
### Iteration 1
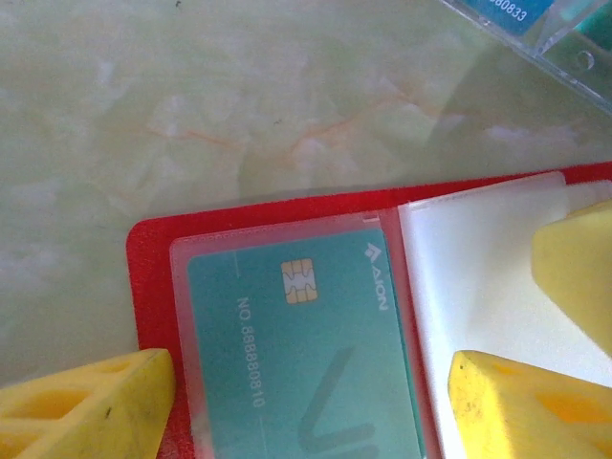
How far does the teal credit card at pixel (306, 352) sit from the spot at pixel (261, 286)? 2.1 centimeters.
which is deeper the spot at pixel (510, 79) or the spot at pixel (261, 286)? The spot at pixel (510, 79).
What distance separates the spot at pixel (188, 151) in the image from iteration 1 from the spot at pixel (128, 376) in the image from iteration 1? 5.8 centimeters.

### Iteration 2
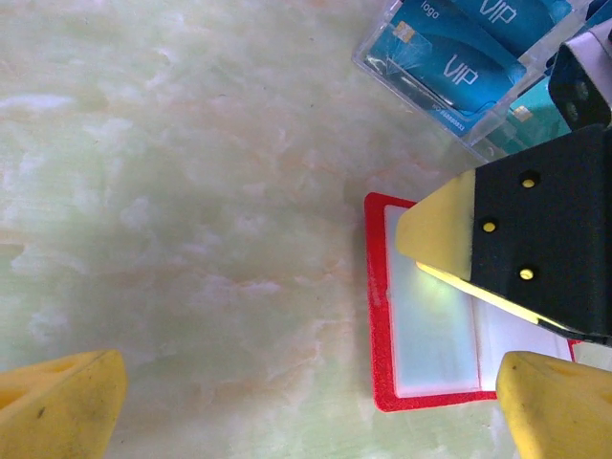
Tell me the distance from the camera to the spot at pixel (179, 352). 15.3 centimeters.

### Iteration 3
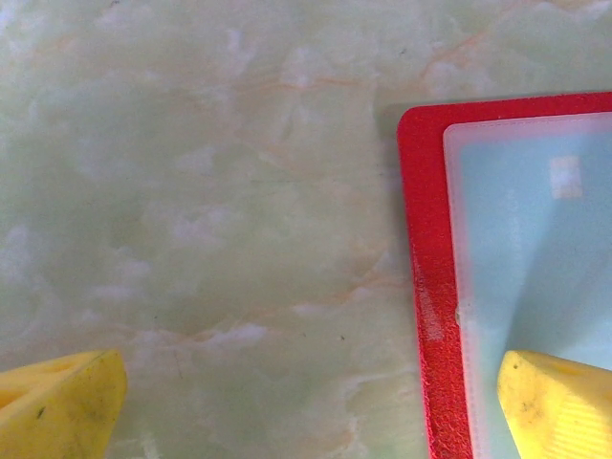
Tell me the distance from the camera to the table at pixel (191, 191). 10.2 centimeters.
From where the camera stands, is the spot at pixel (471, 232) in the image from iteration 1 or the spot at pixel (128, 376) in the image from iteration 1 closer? The spot at pixel (128, 376) in the image from iteration 1.
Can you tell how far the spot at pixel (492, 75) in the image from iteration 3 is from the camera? 10.5 centimeters.
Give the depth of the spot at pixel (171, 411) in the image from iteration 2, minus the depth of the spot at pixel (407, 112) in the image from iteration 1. 2.8 centimeters.
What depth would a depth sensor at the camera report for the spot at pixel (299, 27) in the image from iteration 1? 11.3 centimeters.
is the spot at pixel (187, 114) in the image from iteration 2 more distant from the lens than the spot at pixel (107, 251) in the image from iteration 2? Yep.
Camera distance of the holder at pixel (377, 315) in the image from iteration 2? 18.3 centimeters.
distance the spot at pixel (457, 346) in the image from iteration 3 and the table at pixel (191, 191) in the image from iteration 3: 8.1 centimeters.
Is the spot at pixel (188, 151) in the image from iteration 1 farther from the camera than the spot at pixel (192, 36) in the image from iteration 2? Nope.
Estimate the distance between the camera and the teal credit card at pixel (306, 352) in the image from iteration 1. 9.8 centimeters.
